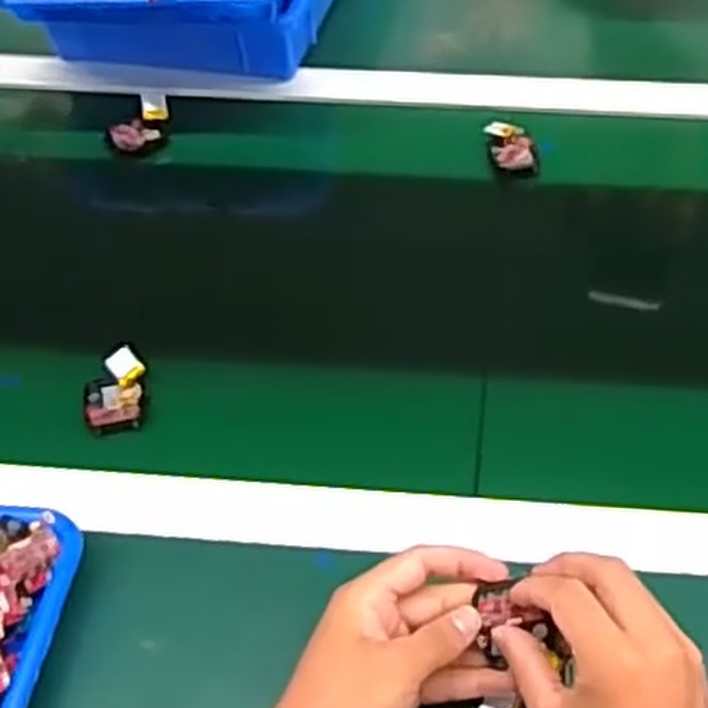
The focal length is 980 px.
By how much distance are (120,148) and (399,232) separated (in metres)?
0.283

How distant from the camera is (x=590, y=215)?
1.085 m

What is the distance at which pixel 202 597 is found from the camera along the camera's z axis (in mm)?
551

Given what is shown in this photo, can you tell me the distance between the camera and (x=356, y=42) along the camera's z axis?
0.932 metres

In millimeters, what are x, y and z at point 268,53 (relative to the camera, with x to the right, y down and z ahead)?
(-66, -243, 839)

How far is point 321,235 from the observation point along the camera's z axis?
3.148 feet

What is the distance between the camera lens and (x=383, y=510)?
1.989 ft

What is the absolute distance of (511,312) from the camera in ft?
3.559

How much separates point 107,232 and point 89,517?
1.541 feet

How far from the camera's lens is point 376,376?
2.166ft

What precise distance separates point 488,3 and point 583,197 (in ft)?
0.779

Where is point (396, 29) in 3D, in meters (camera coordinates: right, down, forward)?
(0.044, -0.298, 0.937)

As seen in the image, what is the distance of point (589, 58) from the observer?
92.9 centimetres

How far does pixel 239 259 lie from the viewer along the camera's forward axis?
980 mm

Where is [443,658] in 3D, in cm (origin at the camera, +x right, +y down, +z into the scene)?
(4.3, 14.4, 44.8)

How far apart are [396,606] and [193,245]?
582 mm

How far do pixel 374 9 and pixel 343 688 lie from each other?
2.333 ft
